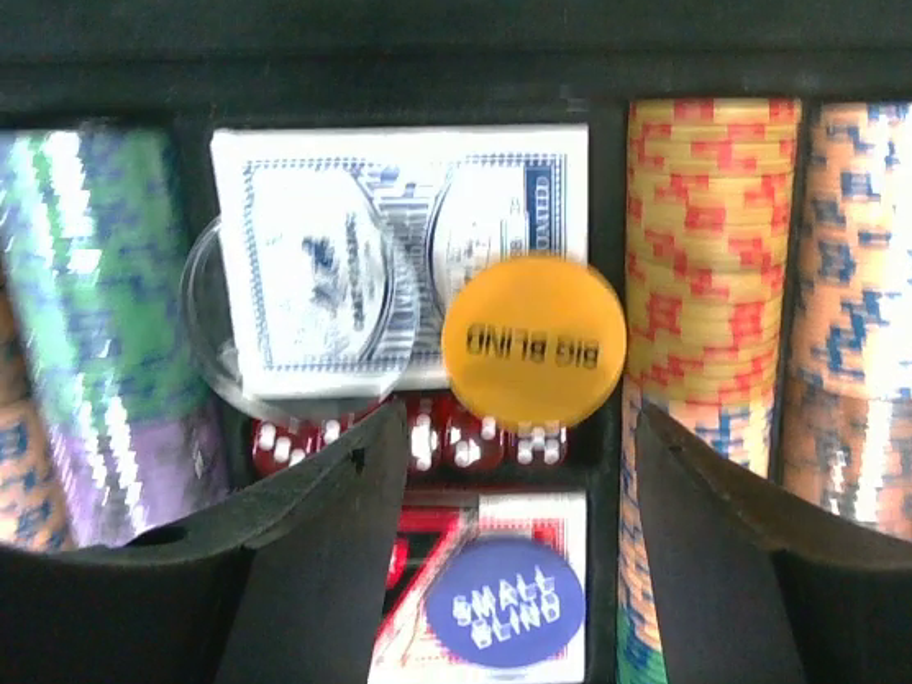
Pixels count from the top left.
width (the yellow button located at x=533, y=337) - 4.4 cm
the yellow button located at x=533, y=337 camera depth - 15.5 cm
